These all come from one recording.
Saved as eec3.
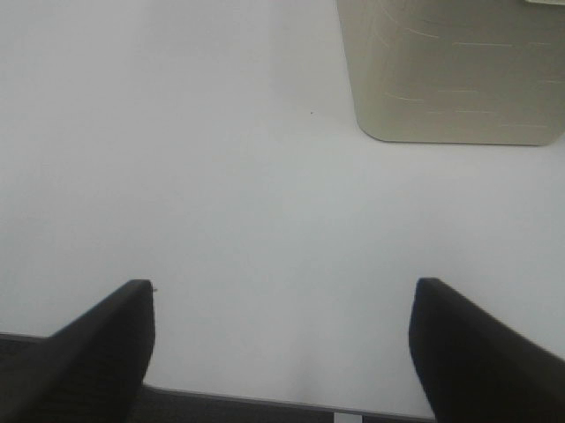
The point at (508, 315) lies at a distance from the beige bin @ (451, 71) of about 7.9 inches.
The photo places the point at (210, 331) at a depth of 12.9 inches.
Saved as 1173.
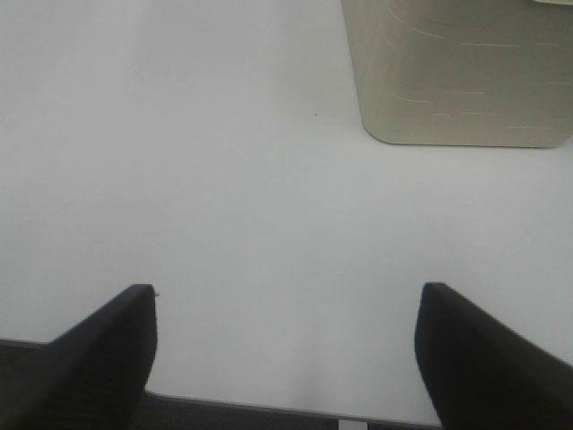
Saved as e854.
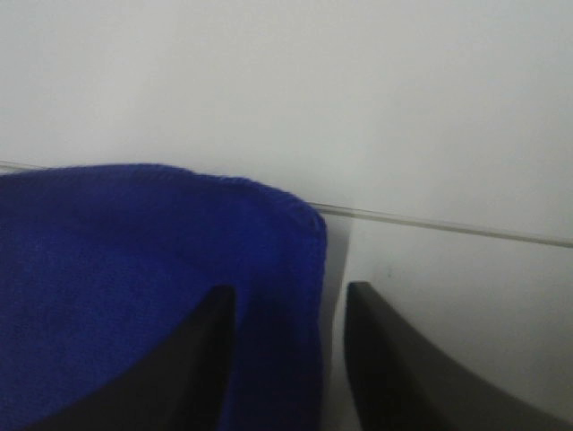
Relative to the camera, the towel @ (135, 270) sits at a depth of 6.1 inches.
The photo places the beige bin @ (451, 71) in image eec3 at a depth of 14.2 inches.
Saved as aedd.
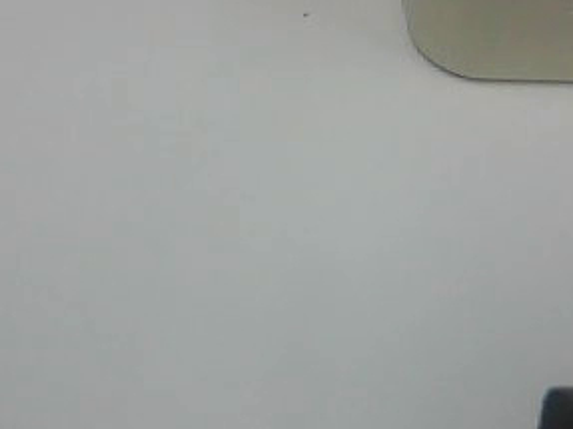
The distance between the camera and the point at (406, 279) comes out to 15.1 inches.
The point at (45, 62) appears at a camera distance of 16.7 inches.
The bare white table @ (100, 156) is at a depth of 15.8 inches.
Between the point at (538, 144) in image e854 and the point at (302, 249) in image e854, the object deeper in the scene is the point at (538, 144) in image e854.
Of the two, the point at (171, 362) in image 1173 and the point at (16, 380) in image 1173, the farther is the point at (171, 362) in image 1173.
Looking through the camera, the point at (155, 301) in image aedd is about 14.5 inches away.
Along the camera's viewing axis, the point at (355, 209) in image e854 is 6.8 inches out.
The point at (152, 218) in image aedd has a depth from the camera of 15.3 inches.
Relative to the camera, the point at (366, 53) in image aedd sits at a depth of 17.5 inches.
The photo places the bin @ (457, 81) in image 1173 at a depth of 14.5 inches.
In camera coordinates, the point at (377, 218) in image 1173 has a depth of 15.4 inches.
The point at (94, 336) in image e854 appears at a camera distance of 6.0 inches.
